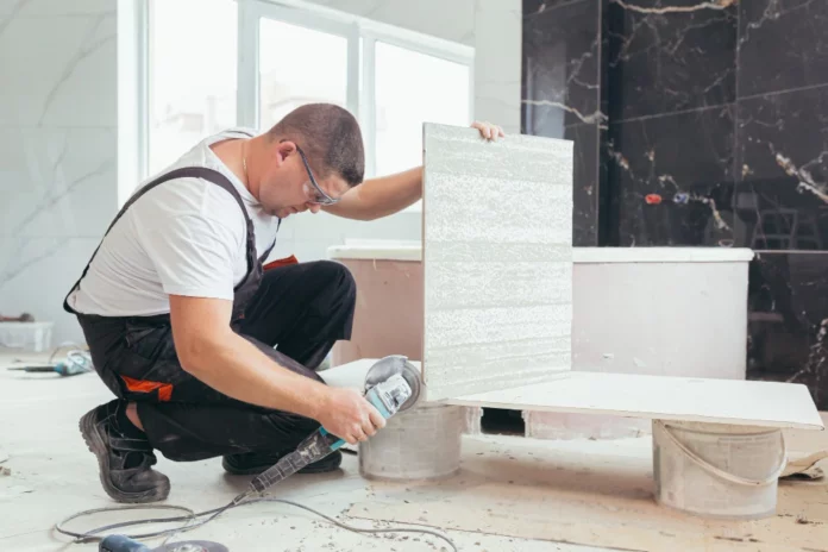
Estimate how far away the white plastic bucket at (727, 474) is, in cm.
164.6
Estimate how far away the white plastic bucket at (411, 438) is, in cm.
189.9
